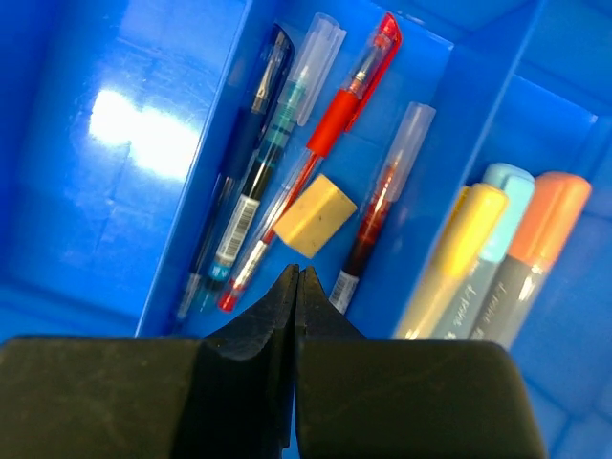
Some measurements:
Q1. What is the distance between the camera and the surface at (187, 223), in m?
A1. 0.178 meters from the camera.

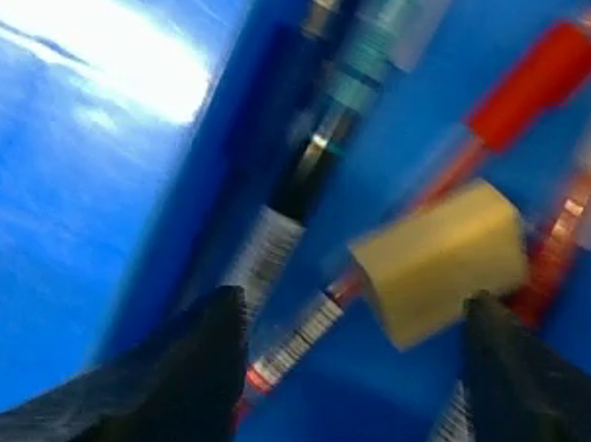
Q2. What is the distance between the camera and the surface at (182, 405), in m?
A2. 0.117 meters from the camera.

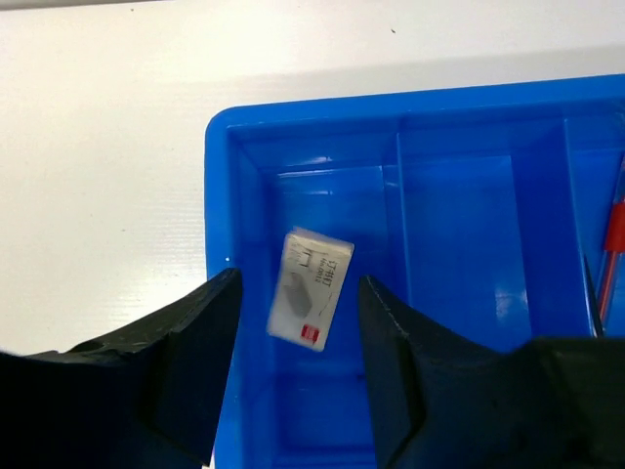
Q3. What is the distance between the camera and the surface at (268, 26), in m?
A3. 0.269 meters from the camera.

